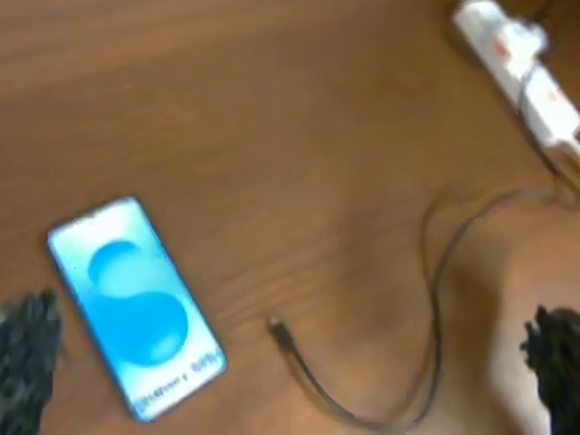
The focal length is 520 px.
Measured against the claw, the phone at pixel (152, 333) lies left.
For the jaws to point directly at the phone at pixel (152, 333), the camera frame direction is down.
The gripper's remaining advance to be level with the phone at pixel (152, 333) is 21.7 cm.
